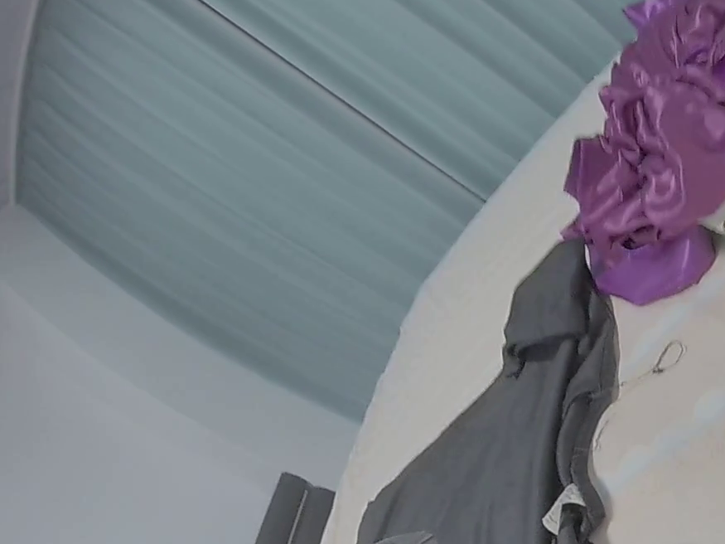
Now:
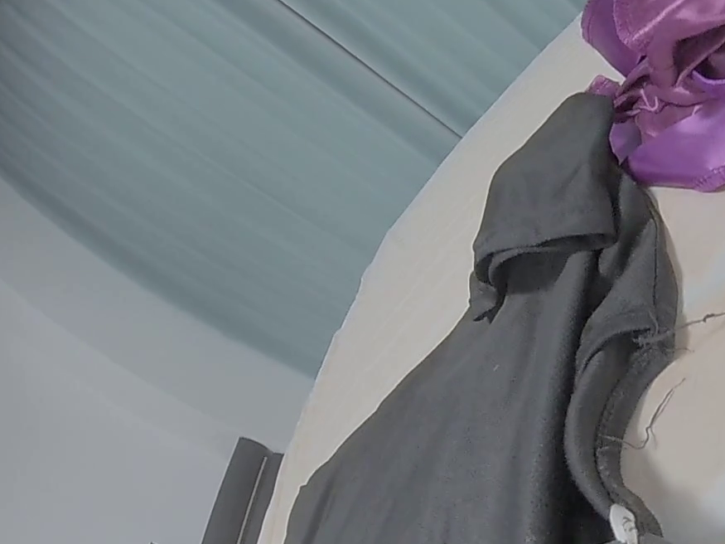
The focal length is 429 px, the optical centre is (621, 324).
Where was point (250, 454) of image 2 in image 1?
[292, 488]
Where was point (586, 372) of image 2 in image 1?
[567, 414]
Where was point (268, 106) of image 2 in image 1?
[308, 171]
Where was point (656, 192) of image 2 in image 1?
[613, 301]
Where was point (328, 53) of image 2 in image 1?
[361, 124]
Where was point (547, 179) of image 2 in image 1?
[546, 297]
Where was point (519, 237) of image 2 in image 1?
[531, 335]
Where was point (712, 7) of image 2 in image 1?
[618, 222]
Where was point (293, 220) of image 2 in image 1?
[332, 272]
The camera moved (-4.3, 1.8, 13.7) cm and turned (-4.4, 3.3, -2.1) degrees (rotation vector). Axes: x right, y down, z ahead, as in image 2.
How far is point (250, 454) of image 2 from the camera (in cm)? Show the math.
In image 1: (292, 488)
Lens distortion: too large to triangulate
Depth ≈ 162.0 cm
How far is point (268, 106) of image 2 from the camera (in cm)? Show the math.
In image 1: (308, 171)
Lens distortion: too large to triangulate
Depth ≈ 117.0 cm
